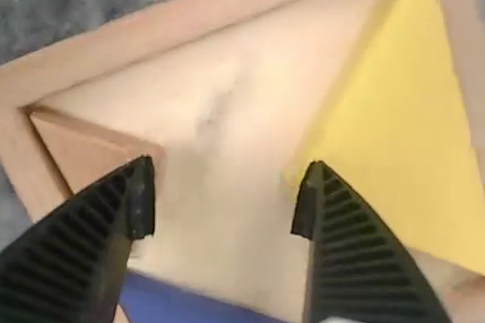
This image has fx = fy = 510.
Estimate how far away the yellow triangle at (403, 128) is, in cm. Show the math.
True size ≈ 4.4 cm
Opposite edges: (299, 153), (466, 114)
Size in pixels = √((466 - 299)² + (153 - 114)²) = 171 px
Distance = focal length · true size / size in pixels = 510 · 4.4 / 171 = 13.1 cm
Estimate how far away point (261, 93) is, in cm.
13.4
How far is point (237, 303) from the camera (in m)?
0.15
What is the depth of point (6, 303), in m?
0.08
